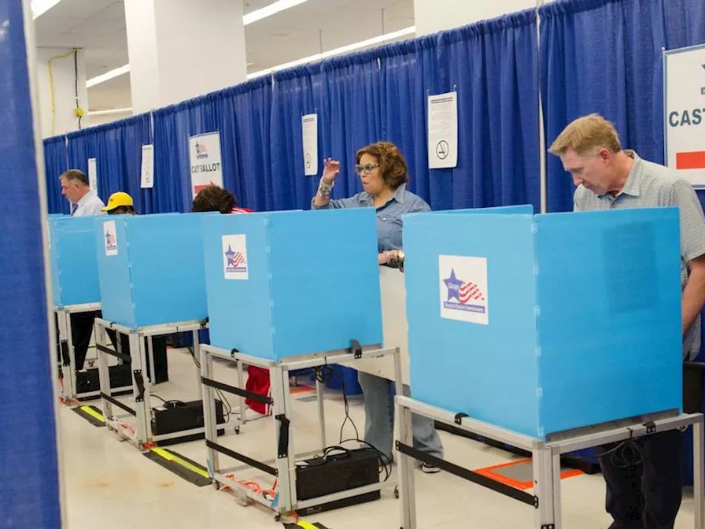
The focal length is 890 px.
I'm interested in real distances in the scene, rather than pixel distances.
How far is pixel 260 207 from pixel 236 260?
308cm

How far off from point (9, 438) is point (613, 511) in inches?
82.1

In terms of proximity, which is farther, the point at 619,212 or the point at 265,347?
the point at 265,347

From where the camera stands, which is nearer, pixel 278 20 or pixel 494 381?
pixel 494 381

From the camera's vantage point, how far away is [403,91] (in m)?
4.75

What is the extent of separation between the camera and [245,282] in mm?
3408

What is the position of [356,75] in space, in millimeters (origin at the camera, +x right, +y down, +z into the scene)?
(26, -1087, 5164)

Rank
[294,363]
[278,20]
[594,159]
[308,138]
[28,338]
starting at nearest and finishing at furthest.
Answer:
[28,338] → [594,159] → [294,363] → [308,138] → [278,20]

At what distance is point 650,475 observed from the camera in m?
2.52

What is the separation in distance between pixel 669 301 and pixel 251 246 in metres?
1.69

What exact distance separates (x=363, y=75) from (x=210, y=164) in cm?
239

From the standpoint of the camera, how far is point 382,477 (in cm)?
386

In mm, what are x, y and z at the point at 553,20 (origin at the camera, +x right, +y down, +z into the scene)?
(849, -1033, 3735)

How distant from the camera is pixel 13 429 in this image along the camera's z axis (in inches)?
43.4

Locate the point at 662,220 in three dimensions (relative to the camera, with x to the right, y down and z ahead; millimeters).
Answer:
(743, -105, 2107)

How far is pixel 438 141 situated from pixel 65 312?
8.66 feet

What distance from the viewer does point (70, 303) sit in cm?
572

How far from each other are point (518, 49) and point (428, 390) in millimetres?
2131

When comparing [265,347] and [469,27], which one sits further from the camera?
[469,27]

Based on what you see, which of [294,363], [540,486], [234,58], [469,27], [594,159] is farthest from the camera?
[234,58]

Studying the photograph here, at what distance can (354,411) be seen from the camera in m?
5.19

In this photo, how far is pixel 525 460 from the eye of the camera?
398cm

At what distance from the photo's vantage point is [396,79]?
15.8 feet
